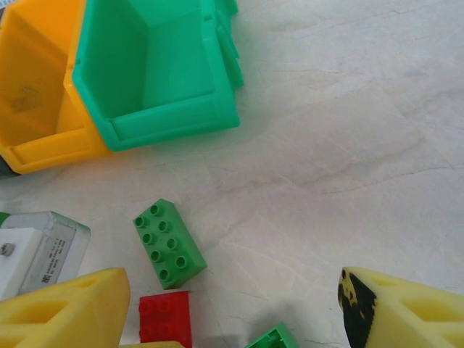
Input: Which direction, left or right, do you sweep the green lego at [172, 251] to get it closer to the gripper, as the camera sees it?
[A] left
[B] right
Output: B
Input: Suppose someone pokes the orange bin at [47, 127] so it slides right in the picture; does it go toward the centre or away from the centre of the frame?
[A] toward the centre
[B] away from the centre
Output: A
